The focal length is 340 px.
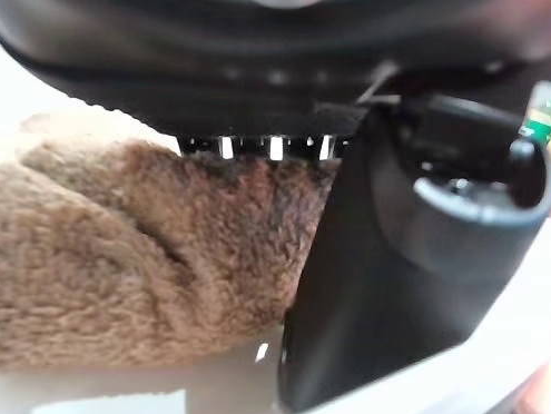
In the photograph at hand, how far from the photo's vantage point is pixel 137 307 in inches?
3.32

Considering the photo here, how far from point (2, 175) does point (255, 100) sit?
0.062m

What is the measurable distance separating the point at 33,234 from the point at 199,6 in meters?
0.063

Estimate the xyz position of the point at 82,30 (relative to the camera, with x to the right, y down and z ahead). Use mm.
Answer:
(-28, -26, 51)

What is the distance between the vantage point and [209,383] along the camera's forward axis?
95 millimetres

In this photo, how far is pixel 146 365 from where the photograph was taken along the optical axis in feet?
0.305

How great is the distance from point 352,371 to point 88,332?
0.063 m

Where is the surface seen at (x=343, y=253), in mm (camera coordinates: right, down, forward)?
(14, 9, 66)

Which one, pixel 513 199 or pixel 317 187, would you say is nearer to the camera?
pixel 513 199

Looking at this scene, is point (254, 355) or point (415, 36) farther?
point (254, 355)

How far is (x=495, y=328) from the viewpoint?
5.06 inches

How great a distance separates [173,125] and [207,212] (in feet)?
0.076

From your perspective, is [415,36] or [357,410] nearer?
[415,36]

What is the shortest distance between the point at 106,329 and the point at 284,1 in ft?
0.264

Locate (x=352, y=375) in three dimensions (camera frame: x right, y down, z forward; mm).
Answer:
(17, 38, 74)

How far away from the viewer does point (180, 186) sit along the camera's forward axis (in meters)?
0.086

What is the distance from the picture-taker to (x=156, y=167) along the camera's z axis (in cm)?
8.6

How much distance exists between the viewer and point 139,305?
8.4 cm

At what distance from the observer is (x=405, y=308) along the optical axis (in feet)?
0.207

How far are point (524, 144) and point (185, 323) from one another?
0.281 ft

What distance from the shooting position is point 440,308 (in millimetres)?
63
